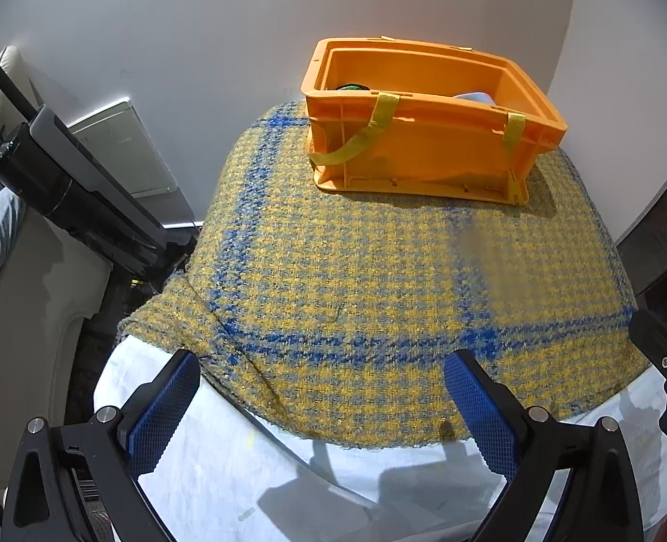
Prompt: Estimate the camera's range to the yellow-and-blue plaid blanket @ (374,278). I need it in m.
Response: 0.301

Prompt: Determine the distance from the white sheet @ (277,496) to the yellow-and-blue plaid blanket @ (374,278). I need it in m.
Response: 0.221

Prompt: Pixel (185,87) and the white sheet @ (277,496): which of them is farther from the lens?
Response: pixel (185,87)

